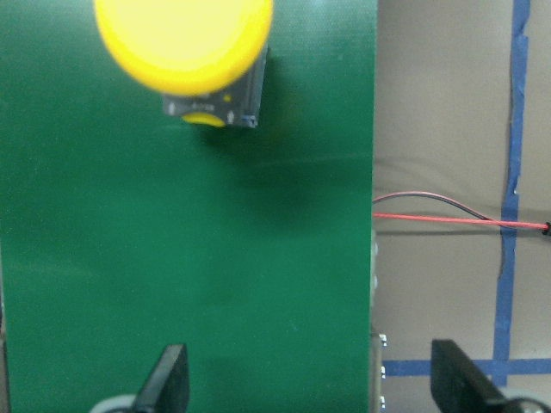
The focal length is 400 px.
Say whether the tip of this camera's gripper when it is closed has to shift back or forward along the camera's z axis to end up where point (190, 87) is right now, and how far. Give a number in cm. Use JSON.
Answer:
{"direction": "back", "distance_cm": 6.7}

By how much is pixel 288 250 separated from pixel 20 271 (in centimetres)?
10.8

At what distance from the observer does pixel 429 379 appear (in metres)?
0.24

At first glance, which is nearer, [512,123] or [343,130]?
[343,130]

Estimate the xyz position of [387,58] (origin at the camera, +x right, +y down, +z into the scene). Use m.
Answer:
(0.063, -0.085, 0.225)

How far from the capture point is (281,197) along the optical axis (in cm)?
15.9

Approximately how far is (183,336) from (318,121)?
103mm

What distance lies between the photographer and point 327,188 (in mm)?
159

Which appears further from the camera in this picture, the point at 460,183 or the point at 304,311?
the point at 460,183

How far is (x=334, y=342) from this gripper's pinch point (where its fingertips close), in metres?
0.01

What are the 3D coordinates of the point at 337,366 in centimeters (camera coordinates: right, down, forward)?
(2.6, 6.6, 16.6)

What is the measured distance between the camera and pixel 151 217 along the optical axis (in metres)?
0.16

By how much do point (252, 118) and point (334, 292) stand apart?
0.08m

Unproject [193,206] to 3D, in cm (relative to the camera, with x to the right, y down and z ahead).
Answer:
(-3.3, -0.1, 16.0)

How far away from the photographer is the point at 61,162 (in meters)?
0.16

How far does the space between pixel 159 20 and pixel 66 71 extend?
8.4 cm

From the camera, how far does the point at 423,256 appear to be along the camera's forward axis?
0.23 m

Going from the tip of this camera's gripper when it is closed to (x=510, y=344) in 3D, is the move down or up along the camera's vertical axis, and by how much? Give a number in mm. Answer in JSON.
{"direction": "down", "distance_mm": 25}

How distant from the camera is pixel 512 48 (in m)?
0.23

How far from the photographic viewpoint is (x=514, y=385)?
24.2 centimetres

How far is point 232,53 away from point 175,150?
74 millimetres

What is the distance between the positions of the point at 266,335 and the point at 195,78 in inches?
4.39

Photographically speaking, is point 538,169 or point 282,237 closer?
point 282,237

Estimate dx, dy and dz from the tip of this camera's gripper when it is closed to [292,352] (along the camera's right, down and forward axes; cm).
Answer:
(-0.6, 0.2, 0.6)

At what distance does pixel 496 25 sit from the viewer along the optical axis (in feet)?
0.73
